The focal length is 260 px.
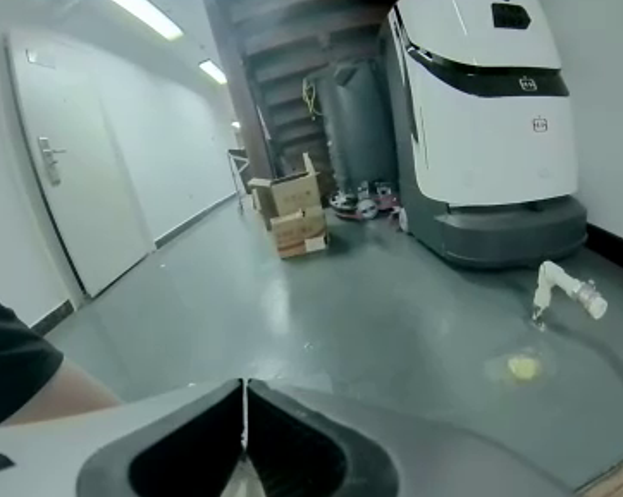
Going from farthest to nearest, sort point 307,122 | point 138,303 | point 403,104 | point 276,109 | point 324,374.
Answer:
point 307,122
point 276,109
point 138,303
point 403,104
point 324,374

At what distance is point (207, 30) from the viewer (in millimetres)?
2648

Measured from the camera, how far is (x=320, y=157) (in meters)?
2.822

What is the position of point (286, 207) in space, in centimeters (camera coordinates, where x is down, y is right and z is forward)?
(-22.9, -13.3, 141.7)

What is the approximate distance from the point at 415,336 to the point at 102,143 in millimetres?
2406

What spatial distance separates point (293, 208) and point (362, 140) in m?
0.658

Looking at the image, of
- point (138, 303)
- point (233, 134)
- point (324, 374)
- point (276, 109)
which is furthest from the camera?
point (233, 134)

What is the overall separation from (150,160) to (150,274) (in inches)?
55.49

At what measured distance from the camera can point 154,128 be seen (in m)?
2.385

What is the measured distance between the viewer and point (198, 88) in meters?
3.975

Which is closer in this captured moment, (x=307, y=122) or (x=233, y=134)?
(x=307, y=122)

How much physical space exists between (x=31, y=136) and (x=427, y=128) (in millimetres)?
2086

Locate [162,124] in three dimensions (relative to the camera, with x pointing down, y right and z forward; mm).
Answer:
(-1527, -1726, 2585)

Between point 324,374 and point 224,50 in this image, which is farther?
point 224,50

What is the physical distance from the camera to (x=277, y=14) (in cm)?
133.3

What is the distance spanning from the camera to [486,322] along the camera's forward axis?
0.687m

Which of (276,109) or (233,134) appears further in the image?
(233,134)

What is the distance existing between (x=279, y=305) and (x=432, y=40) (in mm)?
1083

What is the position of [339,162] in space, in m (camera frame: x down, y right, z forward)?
(-0.579, 0.203, 1.736)

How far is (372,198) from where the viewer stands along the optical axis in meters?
1.759

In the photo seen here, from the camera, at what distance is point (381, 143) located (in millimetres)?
1615

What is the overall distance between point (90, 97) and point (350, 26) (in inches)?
81.91

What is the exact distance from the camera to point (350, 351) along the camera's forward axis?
2.277 feet
